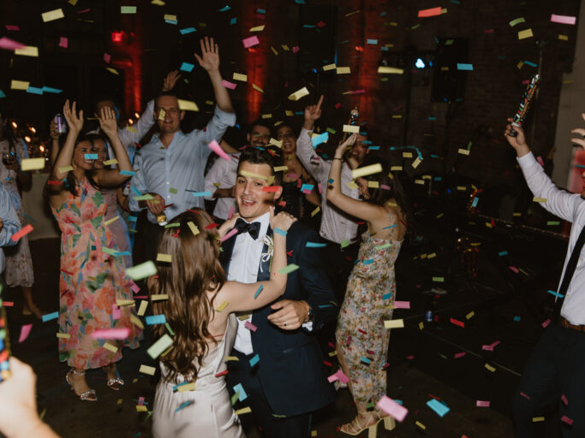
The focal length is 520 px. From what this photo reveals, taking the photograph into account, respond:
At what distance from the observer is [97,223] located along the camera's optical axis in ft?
11.6

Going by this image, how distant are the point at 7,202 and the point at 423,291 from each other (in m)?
4.34

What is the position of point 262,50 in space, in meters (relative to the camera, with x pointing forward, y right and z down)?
(11.84, -0.68, -3.84)

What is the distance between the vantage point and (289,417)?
2262mm

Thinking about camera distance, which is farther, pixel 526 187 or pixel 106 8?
pixel 106 8

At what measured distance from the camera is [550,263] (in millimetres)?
5236

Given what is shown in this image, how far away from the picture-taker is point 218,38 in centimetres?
1215

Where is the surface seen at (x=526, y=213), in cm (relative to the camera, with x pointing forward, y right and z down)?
(818, 369, -9)

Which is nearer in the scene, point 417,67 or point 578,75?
point 578,75

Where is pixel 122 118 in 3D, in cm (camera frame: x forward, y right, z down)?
(665, -217, -129)

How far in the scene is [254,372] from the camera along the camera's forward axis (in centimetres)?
231

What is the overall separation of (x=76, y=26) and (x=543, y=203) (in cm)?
1284

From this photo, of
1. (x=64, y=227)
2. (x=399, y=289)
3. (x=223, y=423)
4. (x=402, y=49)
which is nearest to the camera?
(x=223, y=423)

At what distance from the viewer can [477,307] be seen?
16.2ft

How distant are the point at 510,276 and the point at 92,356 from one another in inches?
161

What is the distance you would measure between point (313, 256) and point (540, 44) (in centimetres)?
770

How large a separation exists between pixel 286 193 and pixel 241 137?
20.5 feet

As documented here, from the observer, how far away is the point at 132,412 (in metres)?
3.45

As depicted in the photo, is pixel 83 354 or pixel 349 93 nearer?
pixel 83 354

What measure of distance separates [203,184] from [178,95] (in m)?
8.75

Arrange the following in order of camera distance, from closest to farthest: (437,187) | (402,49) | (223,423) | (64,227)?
(223,423), (64,227), (437,187), (402,49)

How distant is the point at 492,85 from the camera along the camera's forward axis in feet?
30.2

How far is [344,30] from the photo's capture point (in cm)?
1221
